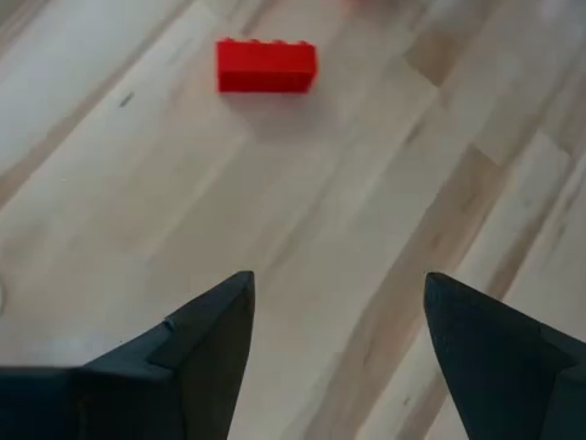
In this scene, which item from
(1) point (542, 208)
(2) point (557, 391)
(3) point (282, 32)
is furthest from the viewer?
(1) point (542, 208)

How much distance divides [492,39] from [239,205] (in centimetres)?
24.6

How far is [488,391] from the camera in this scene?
76 millimetres

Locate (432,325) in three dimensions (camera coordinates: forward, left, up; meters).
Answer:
(0.099, -0.036, -0.027)

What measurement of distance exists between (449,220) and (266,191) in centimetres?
13.8

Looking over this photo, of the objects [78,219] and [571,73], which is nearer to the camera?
[78,219]

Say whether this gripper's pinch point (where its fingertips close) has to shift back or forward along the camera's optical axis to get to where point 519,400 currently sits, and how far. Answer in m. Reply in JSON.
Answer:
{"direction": "back", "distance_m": 0.042}

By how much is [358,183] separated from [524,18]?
0.210 m

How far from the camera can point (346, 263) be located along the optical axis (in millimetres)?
274

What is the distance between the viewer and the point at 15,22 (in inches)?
10.05

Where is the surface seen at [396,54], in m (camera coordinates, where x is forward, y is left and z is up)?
(0.298, -0.079, 0.126)

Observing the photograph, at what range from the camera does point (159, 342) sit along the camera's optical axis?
0.066 meters

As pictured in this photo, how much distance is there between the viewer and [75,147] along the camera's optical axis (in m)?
0.253

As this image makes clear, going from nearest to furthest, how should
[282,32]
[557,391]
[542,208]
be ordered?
[557,391]
[282,32]
[542,208]

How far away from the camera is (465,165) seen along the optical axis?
298 mm

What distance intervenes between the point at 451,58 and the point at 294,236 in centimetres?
18.9

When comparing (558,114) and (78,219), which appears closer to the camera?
(78,219)

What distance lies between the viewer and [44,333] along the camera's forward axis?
23.8 cm

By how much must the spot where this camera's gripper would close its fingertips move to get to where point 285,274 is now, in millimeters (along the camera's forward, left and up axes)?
(157, 20, -16)

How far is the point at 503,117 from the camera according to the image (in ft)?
1.011

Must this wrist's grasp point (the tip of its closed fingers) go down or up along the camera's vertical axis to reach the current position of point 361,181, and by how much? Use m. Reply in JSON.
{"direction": "up", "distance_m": 0.048}

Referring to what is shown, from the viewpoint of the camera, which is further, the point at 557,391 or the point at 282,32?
the point at 282,32

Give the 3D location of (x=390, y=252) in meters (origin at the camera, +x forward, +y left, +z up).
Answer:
(0.280, -0.069, -0.023)

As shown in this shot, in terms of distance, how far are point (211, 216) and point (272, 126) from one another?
0.075m

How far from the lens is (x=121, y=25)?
0.266m

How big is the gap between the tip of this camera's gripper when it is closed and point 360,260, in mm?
170

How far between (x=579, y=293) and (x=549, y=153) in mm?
115
